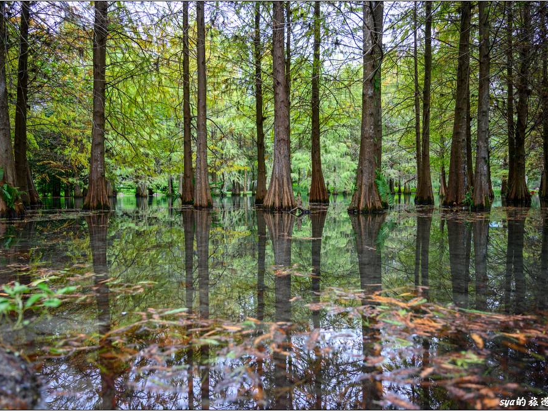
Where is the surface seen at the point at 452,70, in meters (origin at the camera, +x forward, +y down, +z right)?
(15.39, -5.98, 7.93)

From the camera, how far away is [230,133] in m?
24.9

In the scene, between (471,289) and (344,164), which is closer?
(471,289)

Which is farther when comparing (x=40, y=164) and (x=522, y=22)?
(x=40, y=164)

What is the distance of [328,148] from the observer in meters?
27.9

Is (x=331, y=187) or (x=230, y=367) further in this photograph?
(x=331, y=187)

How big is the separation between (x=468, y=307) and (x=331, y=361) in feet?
3.98

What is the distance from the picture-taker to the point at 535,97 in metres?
15.0

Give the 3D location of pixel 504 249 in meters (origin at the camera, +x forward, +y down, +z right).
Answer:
(4.54, 0.58, 3.04)

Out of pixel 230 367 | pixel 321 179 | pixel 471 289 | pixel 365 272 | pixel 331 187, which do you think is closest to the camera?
pixel 230 367

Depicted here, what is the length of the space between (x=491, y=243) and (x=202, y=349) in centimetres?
473

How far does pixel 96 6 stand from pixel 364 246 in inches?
417

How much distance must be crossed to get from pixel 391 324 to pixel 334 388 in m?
0.72

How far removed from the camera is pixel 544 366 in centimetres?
158

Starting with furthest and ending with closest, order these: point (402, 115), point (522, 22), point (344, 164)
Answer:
point (344, 164) → point (402, 115) → point (522, 22)

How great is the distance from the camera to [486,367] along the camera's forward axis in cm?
157

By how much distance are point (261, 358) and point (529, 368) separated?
1227mm

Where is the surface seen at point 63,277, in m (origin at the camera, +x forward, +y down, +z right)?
(3.23, 0.65, -1.88)

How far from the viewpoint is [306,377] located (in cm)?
157

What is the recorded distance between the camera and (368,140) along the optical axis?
10098mm

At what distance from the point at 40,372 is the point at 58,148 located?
25.0 m

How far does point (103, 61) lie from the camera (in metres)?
11.9

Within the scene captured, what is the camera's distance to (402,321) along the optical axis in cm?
210
